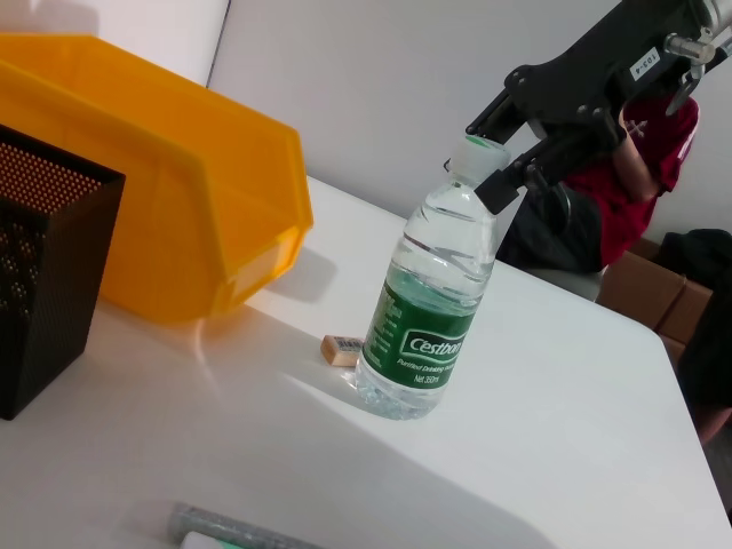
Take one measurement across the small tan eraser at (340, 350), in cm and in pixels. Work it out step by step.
Actual size ≈ 2.2 cm
Opposite edges: (339, 367), (342, 336)
Size in the image = √((342 - 339)² + (367 - 336)²) = 31 px
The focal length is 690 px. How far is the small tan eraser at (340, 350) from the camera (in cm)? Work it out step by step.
Depth = focal length × actual size / size in the image = 690 × 2.2 / 31 = 49.0 cm
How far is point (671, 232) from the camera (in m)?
2.716
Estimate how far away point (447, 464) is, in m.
0.420
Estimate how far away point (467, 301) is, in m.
0.390
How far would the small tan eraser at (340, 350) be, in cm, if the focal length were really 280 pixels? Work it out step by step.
Depth = focal length × actual size / size in the image = 280 × 2.2 / 31 = 19.9 cm
